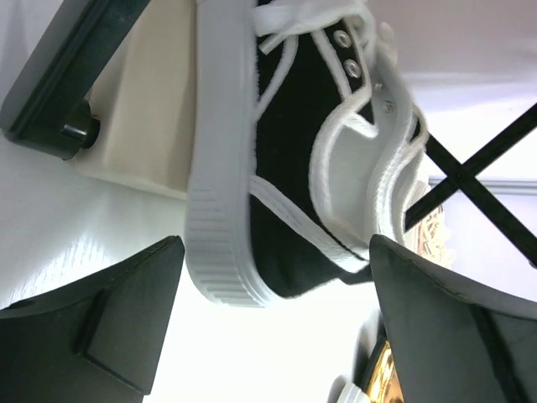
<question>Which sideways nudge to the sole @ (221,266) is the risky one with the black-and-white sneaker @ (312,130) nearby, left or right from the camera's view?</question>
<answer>right</answer>
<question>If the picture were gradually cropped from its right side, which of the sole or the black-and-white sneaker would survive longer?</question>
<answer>the sole</answer>
